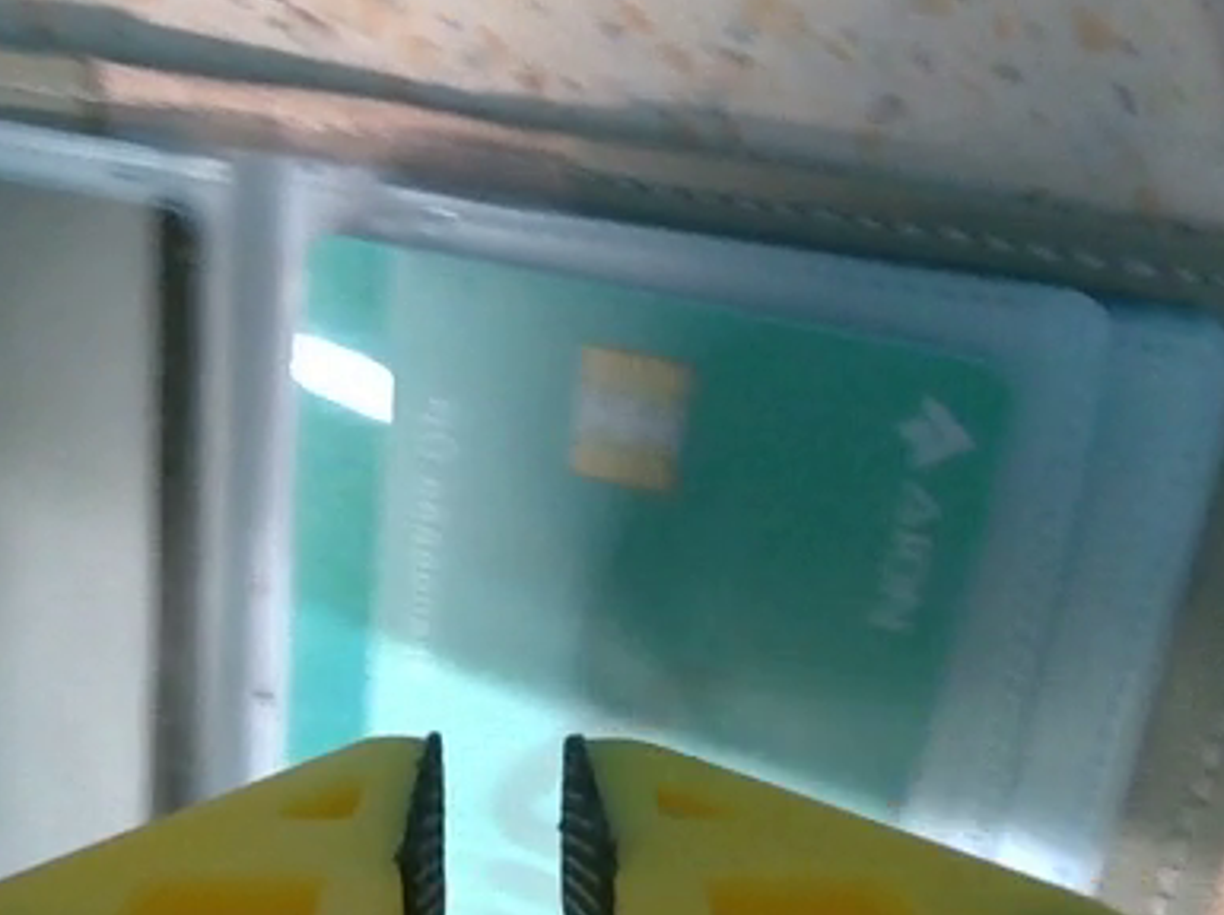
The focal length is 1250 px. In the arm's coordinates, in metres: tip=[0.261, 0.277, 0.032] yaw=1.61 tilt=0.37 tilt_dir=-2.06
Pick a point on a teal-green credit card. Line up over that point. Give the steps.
Teal-green credit card: at (704, 519)
Spot straight below the gripper: (550, 707)
Error right in the picture ~ 0.013 m
Error up in the picture ~ 0.019 m
Picture right, in the arm's axes = (cos(yaw), sin(yaw)) = (cos(1.61), sin(1.61)) = (-0.039, 0.999)
Picture up, in the arm's axes = (-sin(yaw), cos(yaw)) = (-0.999, -0.039)
Move = error right * picture right + error up * picture up = 0.013 * (-0.039, 0.999) + 0.019 * (-0.999, -0.039) = (-0.019, 0.012) m
Target = tip + move = (0.261, 0.277) + (-0.019, 0.012) = (0.242, 0.289) m
Distance to move = sqrt((-0.019)**2 + 0.012**2) = 0.022 m
Already lined up (within 0.02 m)? 0.022 >= 0.02, so no
